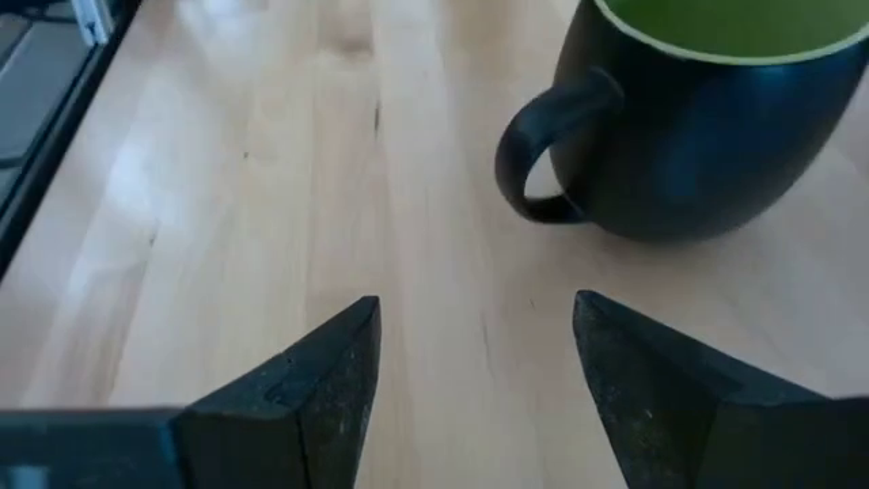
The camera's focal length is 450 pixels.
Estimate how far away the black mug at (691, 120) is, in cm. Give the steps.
Actual size ≈ 10.6 cm
Opposite edges: (512, 120), (837, 120)
Size in the image = 837 − 512 = 325 px
Distance = focal length × actual size / size in the image = 450 × 10.6 / 325 = 14.7 cm
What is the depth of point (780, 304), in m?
0.190
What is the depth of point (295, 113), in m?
0.311
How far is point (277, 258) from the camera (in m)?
0.241
